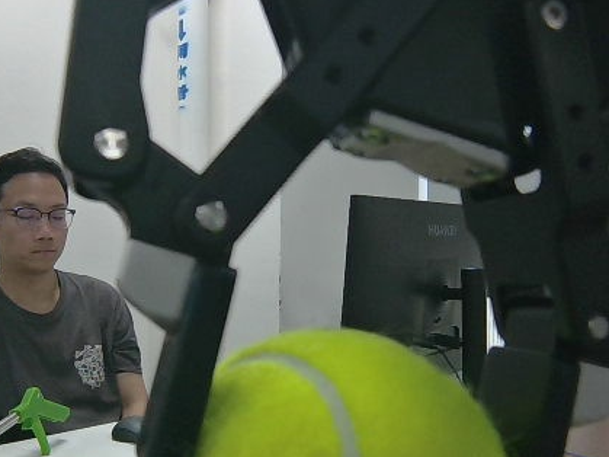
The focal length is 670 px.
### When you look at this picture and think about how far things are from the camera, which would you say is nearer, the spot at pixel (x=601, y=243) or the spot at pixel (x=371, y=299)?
the spot at pixel (x=601, y=243)

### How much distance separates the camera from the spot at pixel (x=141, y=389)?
roughly 1583 millimetres

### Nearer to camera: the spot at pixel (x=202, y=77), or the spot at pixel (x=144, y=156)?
the spot at pixel (x=144, y=156)

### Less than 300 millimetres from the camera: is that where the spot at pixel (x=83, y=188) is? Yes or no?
yes

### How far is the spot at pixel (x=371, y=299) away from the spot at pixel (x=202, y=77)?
roughly 1726 millimetres

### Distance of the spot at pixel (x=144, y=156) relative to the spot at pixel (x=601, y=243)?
roughly 87 millimetres

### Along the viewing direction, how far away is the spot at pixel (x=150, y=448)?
roughly 113 millimetres

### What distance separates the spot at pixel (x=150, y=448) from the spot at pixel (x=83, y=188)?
roughly 46 millimetres

